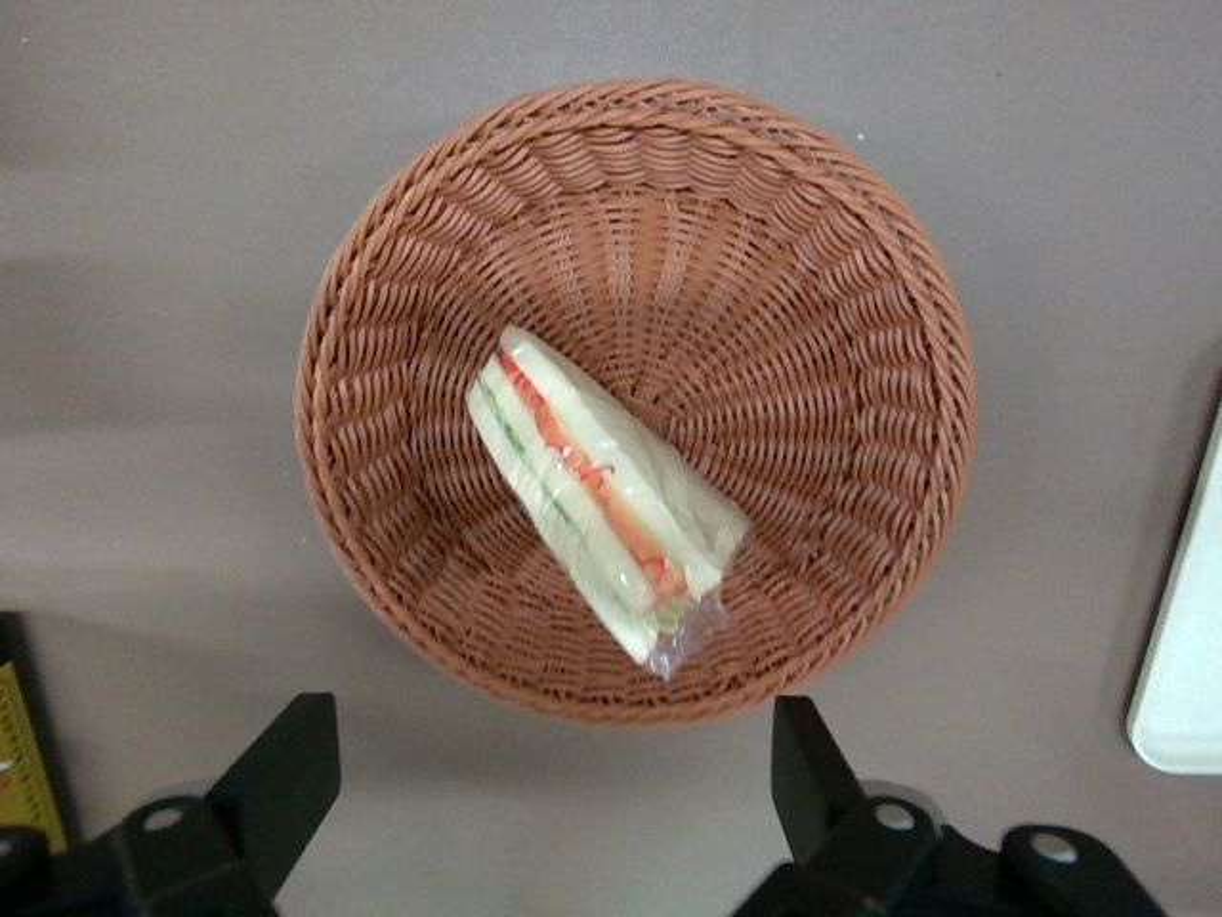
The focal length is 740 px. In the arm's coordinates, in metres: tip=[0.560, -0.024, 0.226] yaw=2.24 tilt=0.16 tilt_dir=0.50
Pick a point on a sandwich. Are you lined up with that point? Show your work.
Sandwich: pixel (600, 495)
Spot straight below the gripper: (591, 497)
Error right in the image ≈ 0.004 m
Error up in the image ≈ 0.000 m
Image right, in the arm's axes = (cos(yaw), sin(yaw)) = (cos(2.24), sin(2.24)) = (-0.620, 0.784)
Image up, in the arm's axes = (-sin(yaw), cos(yaw)) = (-0.784, -0.620)
Move = error right * image right + error up * image up = 0.004 * (-0.620, 0.784) + 0.000 * (-0.784, -0.620) = (-0.002, 0.003) m
Target = tip + move = (0.560, -0.024) + (-0.002, 0.003) = (0.558, -0.021) m
Distance to move = sqrt((-0.002)^2 + 0.003^2) = 0.004 m
Lined up (within 0.02 m)? 0.004 < 0.02, so yes
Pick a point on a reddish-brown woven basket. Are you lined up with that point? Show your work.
Reddish-brown woven basket: pixel (380, 287)
Spot straight below the gripper: (591, 497)
Error right in the image ≈ -0.091 m
Error up in the image ≈ 0.074 m
Image right, in the arm's axes = (cos(yaw), sin(yaw)) = (cos(2.24), sin(2.24)) = (-0.620, 0.784)
Image up, in the arm's axes = (-sin(yaw), cos(yaw)) = (-0.784, -0.620)
Move = error right * image right + error up * image up = -0.091 * (-0.620, 0.784) + 0.074 * (-0.784, -0.620) = (-0.002, -0.117) m
Target = tip + move = (0.560, -0.024) + (-0.002, -0.117) = (0.558, -0.141) m
Distance to move = sqrt((-0.002)^2 + (-0.117)^2) = 0.117 m
Lined up (within 0.02 m)? 0.117 >= 0.02, so no
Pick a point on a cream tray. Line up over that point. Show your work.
Cream tray: pixel (1182, 667)
Spot straight below the gripper: (591, 497)
Error right in the image ≈ 0.329 m
Error up in the image ≈ -0.142 m
Image right, in the arm's axes = (cos(yaw), sin(yaw)) = (cos(2.24), sin(2.24)) = (-0.620, 0.784)
Image up, in the arm's axes = (-sin(yaw), cos(yaw)) = (-0.784, -0.620)
Move = error right * image right + error up * image up = 0.329 * (-0.620, 0.784) + (-0.142) * (-0.784, -0.620) = (-0.093, 0.346) m
Target = tip + move = (0.560, -0.024) + (-0.093, 0.346) = (0.467, 0.322) m
Distance to move = sqrt((-0.093)^2 + 0.346^2) = 0.358 m
Already lined up (within 0.02 m)? 0.358 >= 0.02, so no
